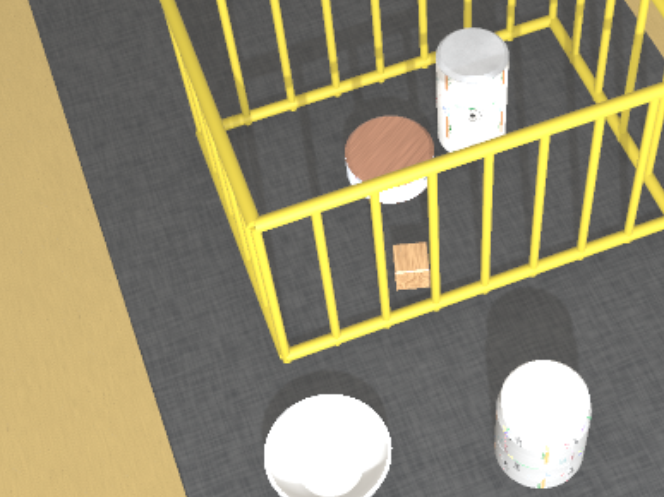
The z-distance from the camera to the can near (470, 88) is 114.8 centimetres.
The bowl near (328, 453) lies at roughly 108.5 centimetres from the camera.
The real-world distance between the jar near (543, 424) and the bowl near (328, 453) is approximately 19.9 centimetres.
